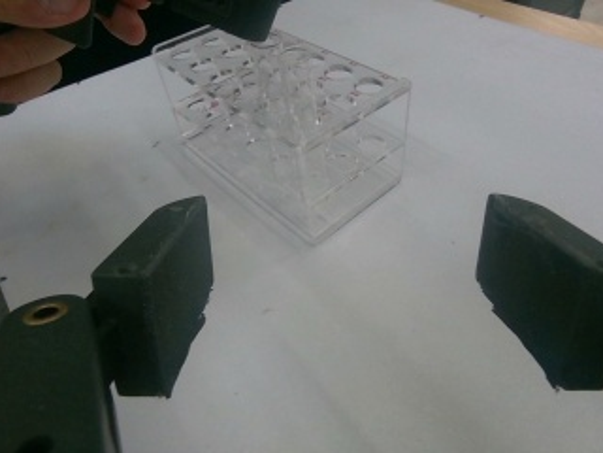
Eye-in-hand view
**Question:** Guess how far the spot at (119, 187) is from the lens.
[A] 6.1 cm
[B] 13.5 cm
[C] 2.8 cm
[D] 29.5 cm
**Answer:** D

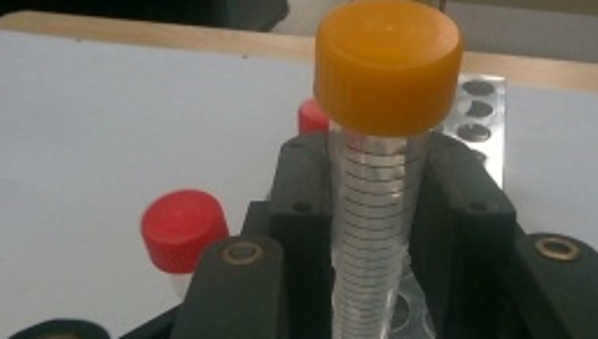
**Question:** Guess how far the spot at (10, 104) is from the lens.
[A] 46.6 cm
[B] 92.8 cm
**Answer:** A

